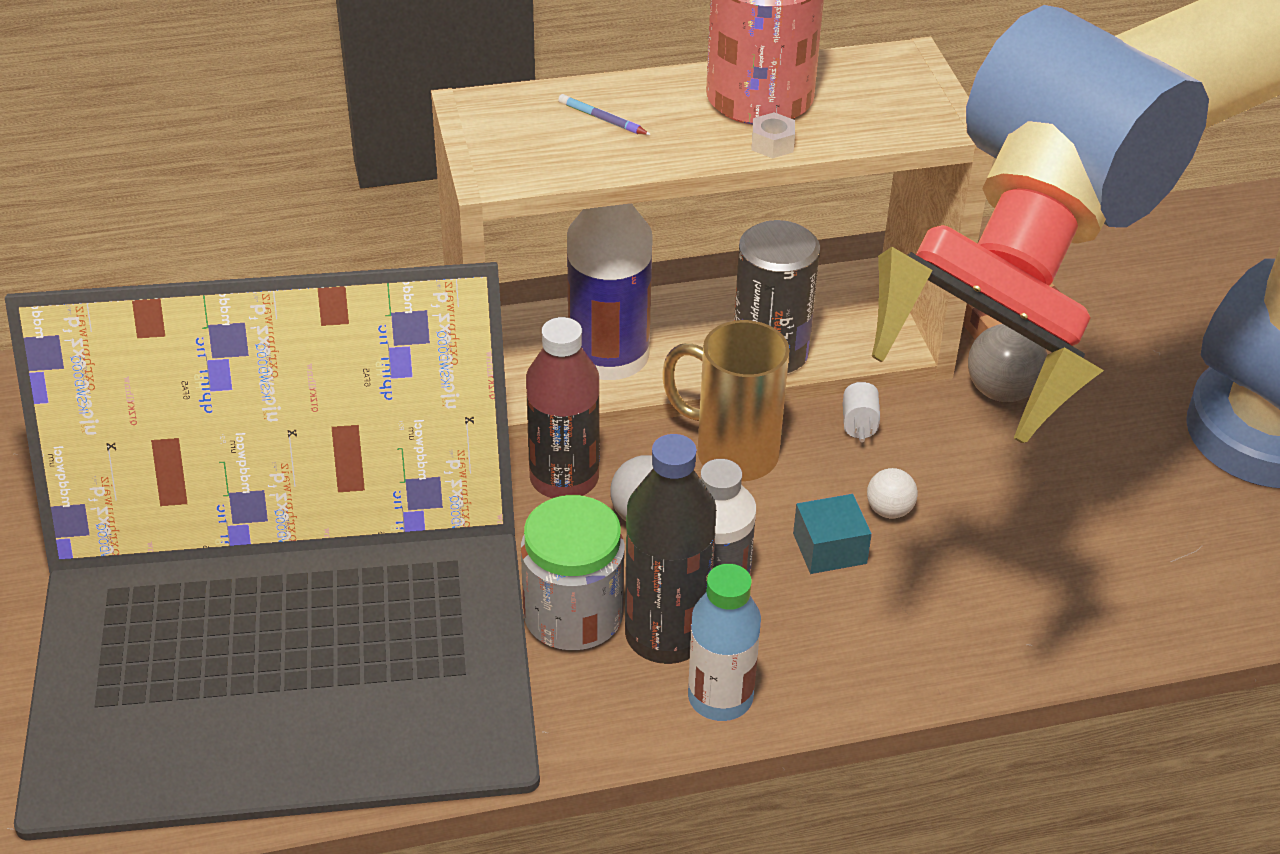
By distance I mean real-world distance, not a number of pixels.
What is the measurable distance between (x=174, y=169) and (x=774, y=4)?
82.25 inches

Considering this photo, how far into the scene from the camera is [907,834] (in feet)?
7.360

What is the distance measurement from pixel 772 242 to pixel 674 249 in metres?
1.591

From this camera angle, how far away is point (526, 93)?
144.4 centimetres

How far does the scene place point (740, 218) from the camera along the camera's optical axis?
3134 mm

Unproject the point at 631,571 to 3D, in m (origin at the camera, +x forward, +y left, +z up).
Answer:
(1.299, 0.006, -0.103)

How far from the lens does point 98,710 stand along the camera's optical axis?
1.292 m

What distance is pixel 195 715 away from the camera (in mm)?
1290

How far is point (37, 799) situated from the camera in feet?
4.059

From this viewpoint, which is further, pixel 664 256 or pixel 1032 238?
pixel 664 256

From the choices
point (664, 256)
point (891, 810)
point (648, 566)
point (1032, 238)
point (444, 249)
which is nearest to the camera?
point (1032, 238)

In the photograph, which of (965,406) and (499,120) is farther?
(965,406)

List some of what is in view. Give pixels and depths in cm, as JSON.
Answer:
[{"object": "can", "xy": [779, 282], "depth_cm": 147.4}, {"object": "block", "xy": [832, 533], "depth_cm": 139.6}]

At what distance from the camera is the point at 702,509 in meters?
1.257

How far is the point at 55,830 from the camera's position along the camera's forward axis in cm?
122.2

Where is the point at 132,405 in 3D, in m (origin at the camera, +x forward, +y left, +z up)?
(1.348, 0.375, 0.016)

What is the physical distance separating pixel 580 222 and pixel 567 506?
262 millimetres

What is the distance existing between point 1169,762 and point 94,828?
5.006ft
